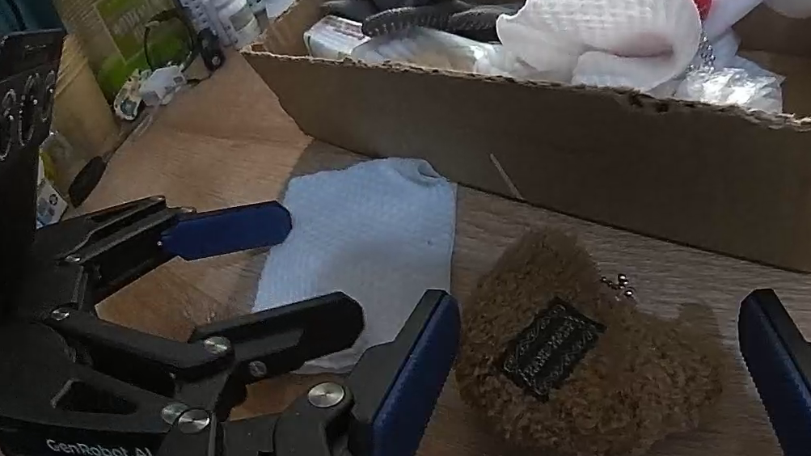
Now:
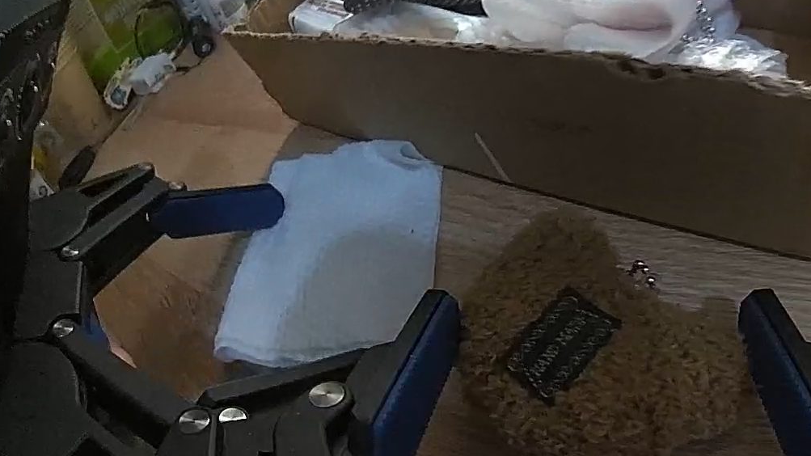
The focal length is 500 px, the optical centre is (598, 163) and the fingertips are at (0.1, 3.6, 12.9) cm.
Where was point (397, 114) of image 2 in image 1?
[413, 134]
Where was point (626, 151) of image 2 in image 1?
[632, 174]
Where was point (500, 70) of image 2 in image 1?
[515, 99]
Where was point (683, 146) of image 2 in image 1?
[685, 171]
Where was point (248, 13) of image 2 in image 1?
[264, 31]
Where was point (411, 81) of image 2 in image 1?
[428, 104]
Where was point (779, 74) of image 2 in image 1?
[773, 103]
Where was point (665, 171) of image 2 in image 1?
[668, 192]
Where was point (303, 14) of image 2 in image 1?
[319, 35]
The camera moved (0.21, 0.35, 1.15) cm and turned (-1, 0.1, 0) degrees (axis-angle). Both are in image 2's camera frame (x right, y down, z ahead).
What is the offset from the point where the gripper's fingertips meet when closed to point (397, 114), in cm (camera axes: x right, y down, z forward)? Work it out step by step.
In image 1: (413, 134)
Lens distortion: too large to triangulate
Estimated depth ~ 16.4 cm
Right of the camera ~ -7.0 cm
Down from the camera ~ -1.7 cm
Offset = (right, down, depth) - fingertips = (-7.0, -1.7, 16.4) - (0.1, 3.6, 12.9) = (-7.1, -5.3, 3.5) cm
Between the fingers? no
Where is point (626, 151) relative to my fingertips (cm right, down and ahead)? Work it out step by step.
In image 1: (632, 174)
Lens distortion: small
With the camera's turn undone = (632, 174) rotated by (1, -0.1, 0) degrees = (631, 165)
Shift in y = 165 - 151 = 14 px
Pixels from centre = 165 - 163 = 2 px
Depth = (focal length * move down - pixels from centre * move ahead) / shift = (500 * 0.35 - 2 * 1.15) / 14 = (175 - 2.3) / 14 = 172.7 / 14 = 12.3 cm
Right of the camera = (x - centre x) * depth / focal length = (626 - 598) * 12.3 / 500 = 0.7 cm
Down from the camera = (y - centre y) * depth / focal length = (151 - 163) * 12.3 / 500 = -0.3 cm
Offset = (right, down, depth) - fingertips = (0.7, -0.3, 12.3) - (0.1, 3.6, 12.9) = (0.6, -3.9, -0.6) cm
Between the fingers? no
